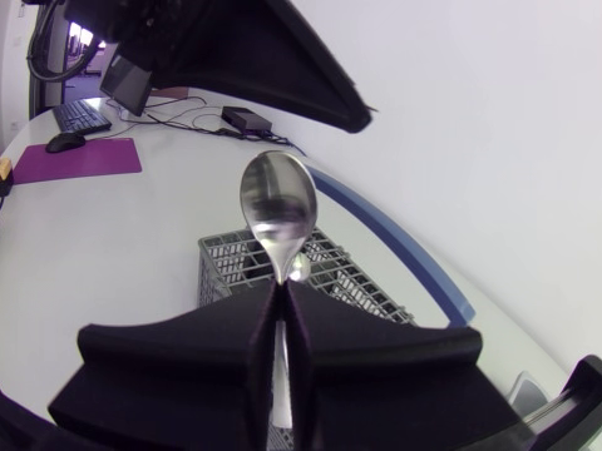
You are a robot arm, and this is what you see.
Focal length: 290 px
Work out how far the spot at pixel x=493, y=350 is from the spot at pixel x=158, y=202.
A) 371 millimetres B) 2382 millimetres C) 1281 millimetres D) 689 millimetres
D) 689 millimetres
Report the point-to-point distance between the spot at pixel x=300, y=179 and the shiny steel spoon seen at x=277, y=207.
14 millimetres.
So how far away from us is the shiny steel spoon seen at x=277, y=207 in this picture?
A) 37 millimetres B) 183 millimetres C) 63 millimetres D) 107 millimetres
D) 107 millimetres
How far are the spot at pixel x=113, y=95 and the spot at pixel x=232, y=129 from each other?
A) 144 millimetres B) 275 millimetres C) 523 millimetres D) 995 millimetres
C) 523 millimetres
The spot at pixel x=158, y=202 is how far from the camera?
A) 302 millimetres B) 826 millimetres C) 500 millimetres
C) 500 millimetres
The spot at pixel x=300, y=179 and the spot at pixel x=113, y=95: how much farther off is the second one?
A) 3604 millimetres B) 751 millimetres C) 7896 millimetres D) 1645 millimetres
B) 751 millimetres
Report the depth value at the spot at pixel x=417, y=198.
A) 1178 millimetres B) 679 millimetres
B) 679 millimetres
